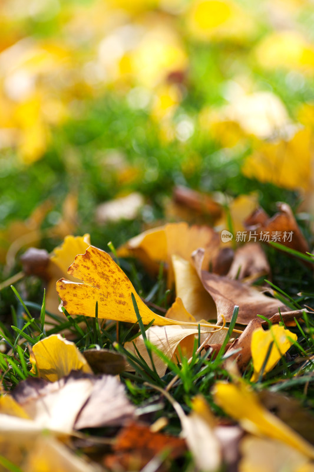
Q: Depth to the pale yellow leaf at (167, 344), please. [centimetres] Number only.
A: 32
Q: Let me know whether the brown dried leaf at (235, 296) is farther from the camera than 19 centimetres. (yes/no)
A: Yes.
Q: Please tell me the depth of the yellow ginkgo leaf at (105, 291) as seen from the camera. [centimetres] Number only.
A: 32
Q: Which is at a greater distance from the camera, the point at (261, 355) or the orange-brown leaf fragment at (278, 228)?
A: orange-brown leaf fragment at (278, 228)
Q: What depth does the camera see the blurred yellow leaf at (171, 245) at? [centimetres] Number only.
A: 38
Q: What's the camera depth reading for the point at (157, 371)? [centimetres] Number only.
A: 32
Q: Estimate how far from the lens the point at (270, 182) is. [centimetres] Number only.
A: 47
